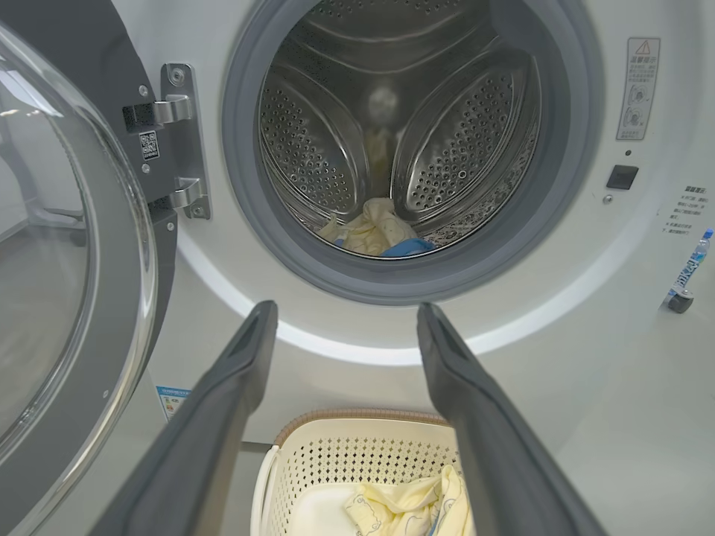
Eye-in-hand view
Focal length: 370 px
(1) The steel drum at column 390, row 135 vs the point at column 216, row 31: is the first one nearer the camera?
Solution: No
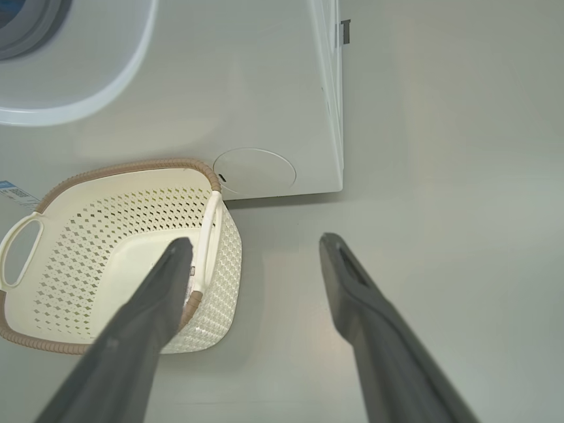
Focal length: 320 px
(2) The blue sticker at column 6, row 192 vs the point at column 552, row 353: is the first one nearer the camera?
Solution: No
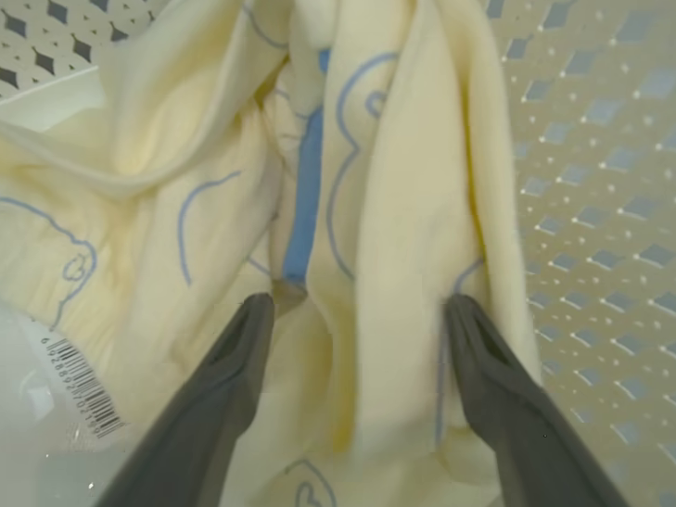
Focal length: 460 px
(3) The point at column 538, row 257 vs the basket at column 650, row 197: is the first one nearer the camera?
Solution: No
